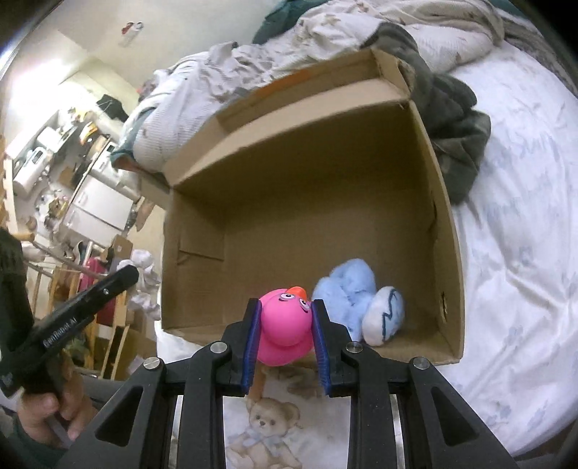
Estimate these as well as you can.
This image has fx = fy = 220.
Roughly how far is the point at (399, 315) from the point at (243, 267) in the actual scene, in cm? Roughly 21 cm.
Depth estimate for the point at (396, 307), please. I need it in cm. Roughly 16 cm.
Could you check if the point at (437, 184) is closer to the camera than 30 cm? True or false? True.
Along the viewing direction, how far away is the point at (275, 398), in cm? Roughly 21 cm.
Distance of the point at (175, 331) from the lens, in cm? Roughly 21 cm.
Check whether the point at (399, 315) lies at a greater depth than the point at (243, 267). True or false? False.
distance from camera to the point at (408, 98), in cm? Roughly 12 cm.
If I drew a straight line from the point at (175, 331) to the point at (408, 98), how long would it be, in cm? Roughly 31 cm.
